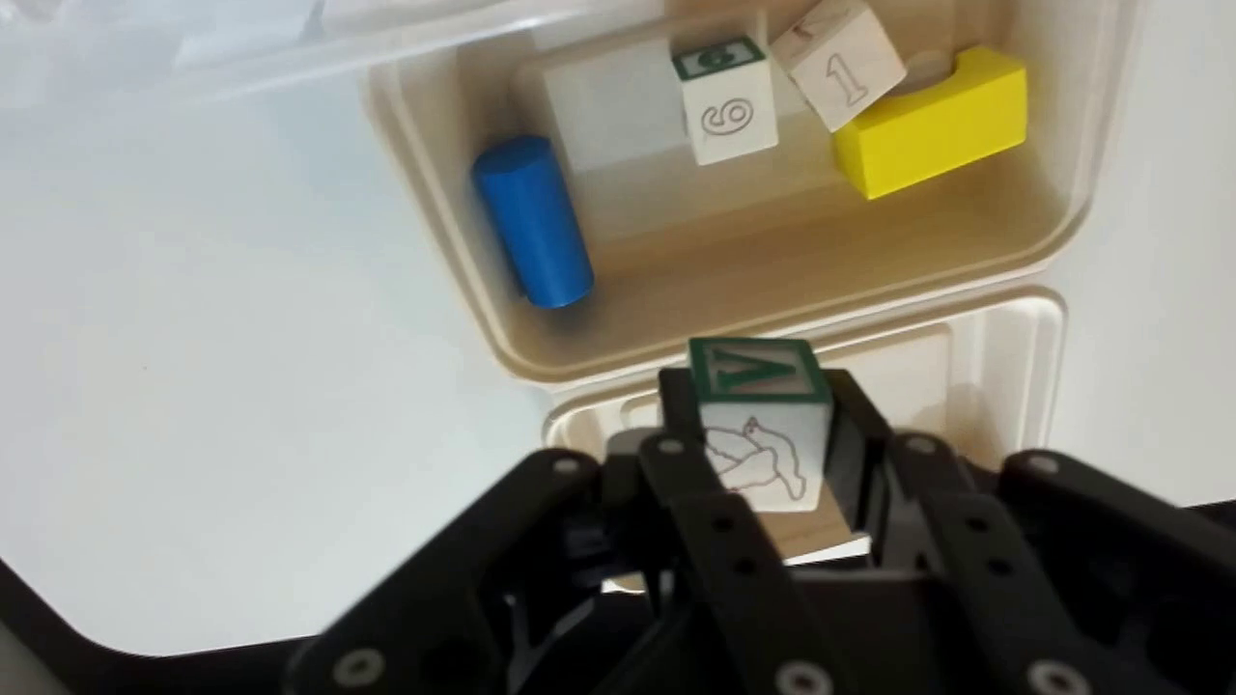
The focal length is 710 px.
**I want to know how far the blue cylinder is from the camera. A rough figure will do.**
~9 inches

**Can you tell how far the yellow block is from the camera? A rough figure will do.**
~9 inches

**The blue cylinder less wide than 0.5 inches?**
no

